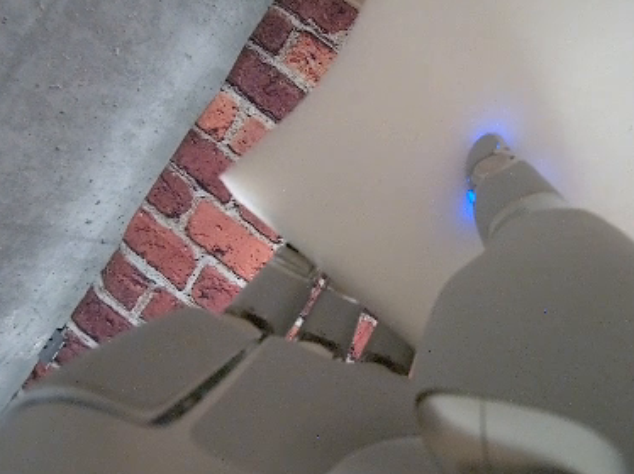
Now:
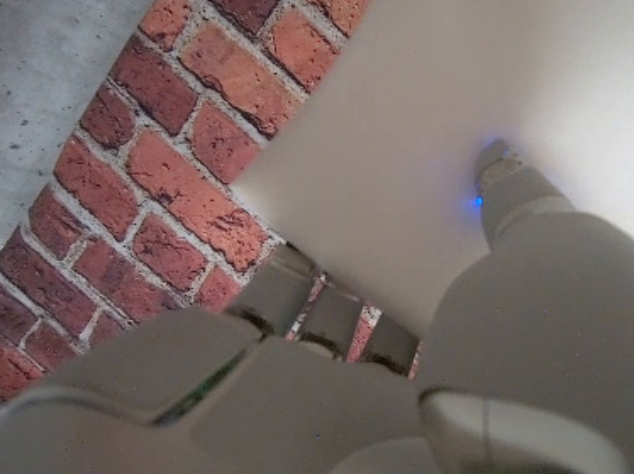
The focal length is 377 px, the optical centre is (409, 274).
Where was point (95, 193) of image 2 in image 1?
[160, 253]
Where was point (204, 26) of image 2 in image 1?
[248, 120]
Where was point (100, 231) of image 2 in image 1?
[164, 283]
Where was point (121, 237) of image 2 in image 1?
[182, 287]
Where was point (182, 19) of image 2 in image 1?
[231, 117]
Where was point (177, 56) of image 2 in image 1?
[227, 144]
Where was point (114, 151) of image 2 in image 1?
[176, 219]
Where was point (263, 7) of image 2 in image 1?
[293, 104]
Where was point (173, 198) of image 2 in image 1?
[225, 252]
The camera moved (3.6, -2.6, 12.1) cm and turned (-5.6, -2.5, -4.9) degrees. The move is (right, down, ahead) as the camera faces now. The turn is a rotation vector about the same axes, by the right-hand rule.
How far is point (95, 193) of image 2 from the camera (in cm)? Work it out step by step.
Same point in image 1: (160, 253)
Lens distortion: small, but non-square pixels can throw off triangulation
Depth by eye ≈ 46.0 cm
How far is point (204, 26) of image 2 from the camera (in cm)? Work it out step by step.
Same point in image 1: (248, 120)
Lens distortion: small, but non-square pixels can throw off triangulation
Depth by eye ≈ 42.1 cm
